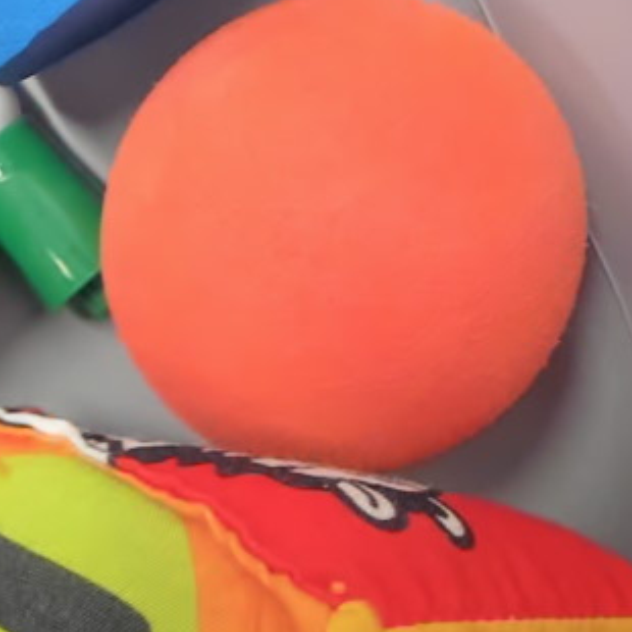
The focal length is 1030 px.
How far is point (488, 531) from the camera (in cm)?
10.6
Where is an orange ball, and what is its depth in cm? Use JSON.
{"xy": [347, 200], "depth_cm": 10.8}
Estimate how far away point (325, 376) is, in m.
0.115
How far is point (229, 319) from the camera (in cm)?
11.5
